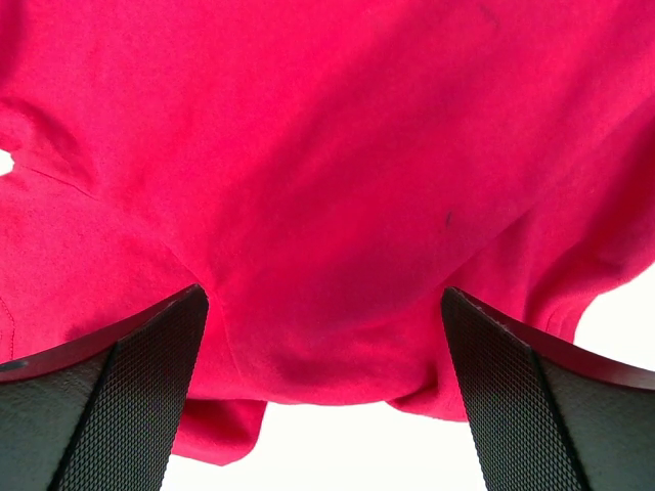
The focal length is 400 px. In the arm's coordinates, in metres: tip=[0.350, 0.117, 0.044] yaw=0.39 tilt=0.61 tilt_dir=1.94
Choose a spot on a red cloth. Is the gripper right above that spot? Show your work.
Red cloth: pixel (329, 163)
Going straight down, the gripper lands at: (321, 273)
Gap right in the picture ≈ 0.003 m
Gap up in the picture ≈ 0.046 m
Picture right, in the arm's axes = (cos(yaw), sin(yaw)) = (cos(0.39), sin(0.39)) = (0.925, 0.380)
Picture up, in the arm's axes = (-sin(yaw), cos(yaw)) = (-0.380, 0.925)
Move = gap right × picture right + gap up × picture up = 0.003 × (0.925, 0.380) + 0.046 × (-0.380, 0.925) = (-0.015, 0.044) m
New position = tip + move = (0.350, 0.117) + (-0.015, 0.044) = (0.335, 0.161) m
Length of the move = √((-0.015)² + 0.044²) = 0.046 m
Lined up (within 0.02 m)? 0.046 ≥ 0.02, so no
